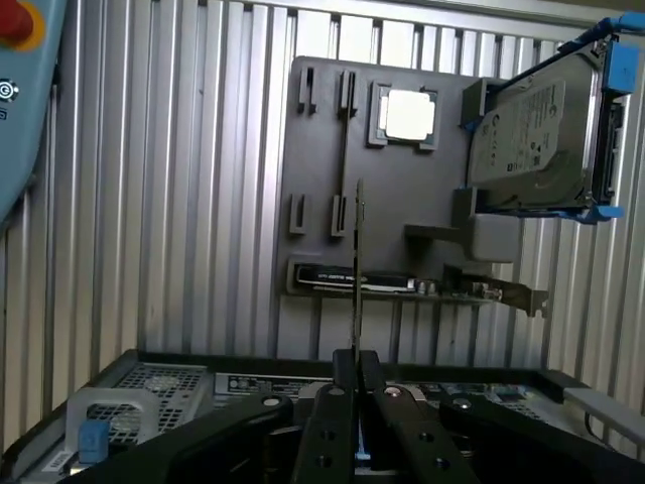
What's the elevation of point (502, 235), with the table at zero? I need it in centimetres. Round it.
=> 15 cm.
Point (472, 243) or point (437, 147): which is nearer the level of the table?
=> Point (437, 147).
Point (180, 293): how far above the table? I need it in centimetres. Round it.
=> 0 cm.
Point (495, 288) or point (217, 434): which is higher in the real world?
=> Point (217, 434).
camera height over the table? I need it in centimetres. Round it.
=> 37 cm.
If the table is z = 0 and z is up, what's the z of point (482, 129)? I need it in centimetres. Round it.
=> 4 cm.
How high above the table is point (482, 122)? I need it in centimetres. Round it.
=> 3 cm.
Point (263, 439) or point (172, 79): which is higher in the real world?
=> Point (263, 439).
